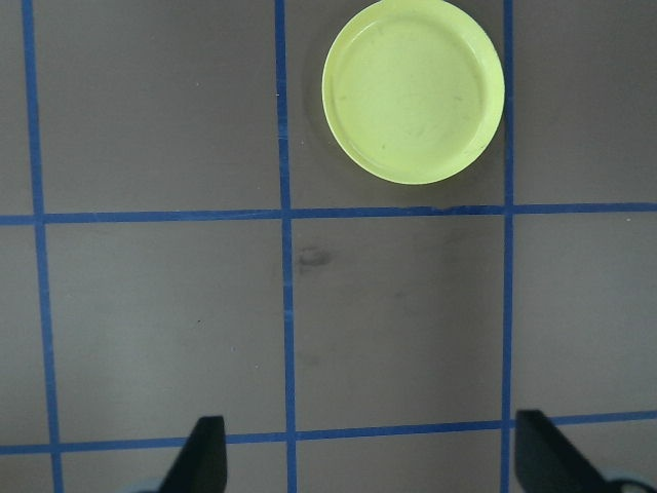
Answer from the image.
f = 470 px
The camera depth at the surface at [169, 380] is 49.8 cm.
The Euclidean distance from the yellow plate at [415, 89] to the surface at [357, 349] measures 28.0 cm.
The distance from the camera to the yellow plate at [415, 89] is 48.9 cm.
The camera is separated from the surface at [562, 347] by 53.1 cm.
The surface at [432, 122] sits 49.2 cm from the camera.
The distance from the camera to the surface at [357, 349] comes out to 51.2 cm.
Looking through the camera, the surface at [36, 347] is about 48.4 cm away.
